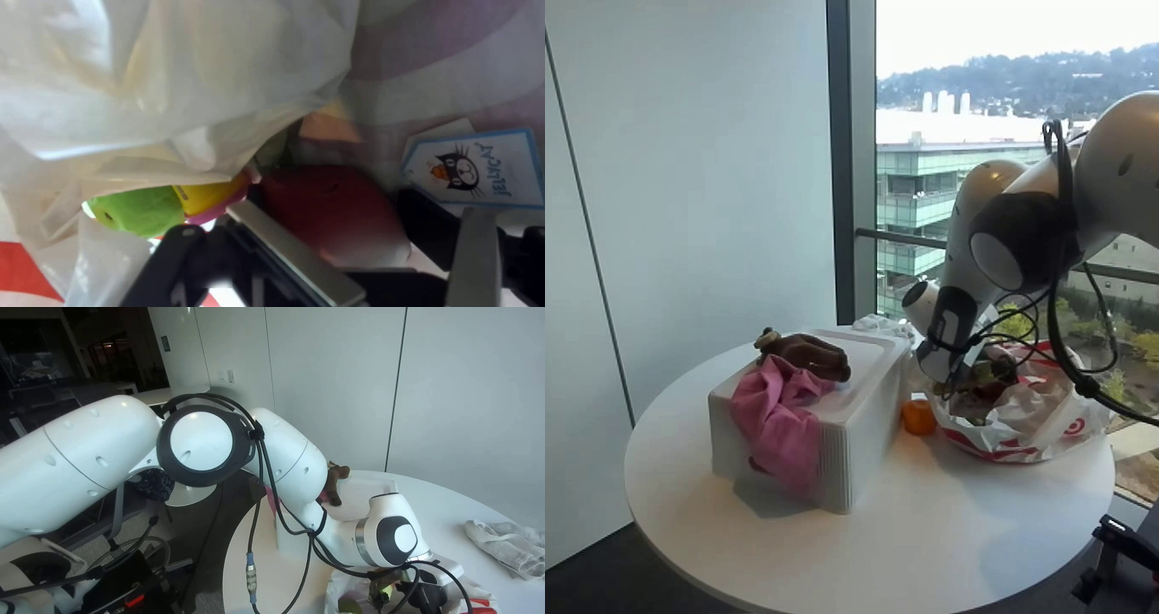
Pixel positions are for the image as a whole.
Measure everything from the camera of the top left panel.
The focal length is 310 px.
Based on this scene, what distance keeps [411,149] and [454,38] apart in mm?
48

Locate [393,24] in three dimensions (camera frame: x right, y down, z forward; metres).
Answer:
(0.044, -0.048, 0.114)

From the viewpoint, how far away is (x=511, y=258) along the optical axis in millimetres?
111

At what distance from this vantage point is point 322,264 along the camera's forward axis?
8.7 centimetres

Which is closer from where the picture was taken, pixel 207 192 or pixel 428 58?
pixel 428 58

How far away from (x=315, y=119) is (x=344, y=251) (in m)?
0.068

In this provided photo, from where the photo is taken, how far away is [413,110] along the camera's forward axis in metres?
0.133

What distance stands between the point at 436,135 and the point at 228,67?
8.9cm

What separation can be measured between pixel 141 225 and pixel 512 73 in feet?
0.534

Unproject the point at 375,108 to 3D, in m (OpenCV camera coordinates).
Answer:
(0.046, -0.021, 0.141)

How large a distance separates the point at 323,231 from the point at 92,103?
99 millimetres

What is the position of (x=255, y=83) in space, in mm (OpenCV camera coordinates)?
(-7, -26, 111)

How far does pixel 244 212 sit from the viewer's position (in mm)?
121

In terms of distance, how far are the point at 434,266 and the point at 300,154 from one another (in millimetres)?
88

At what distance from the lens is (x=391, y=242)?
135 millimetres

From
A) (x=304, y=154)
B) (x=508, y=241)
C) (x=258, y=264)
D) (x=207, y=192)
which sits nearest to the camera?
(x=258, y=264)

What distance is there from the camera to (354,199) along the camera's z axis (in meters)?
0.140

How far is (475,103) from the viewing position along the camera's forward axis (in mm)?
117

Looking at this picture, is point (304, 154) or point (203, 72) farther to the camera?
point (304, 154)

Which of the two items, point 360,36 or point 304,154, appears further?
point 304,154

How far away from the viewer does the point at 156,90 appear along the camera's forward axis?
106 millimetres

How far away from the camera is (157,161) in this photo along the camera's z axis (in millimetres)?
133

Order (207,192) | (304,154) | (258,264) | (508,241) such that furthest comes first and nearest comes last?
(304,154), (207,192), (508,241), (258,264)
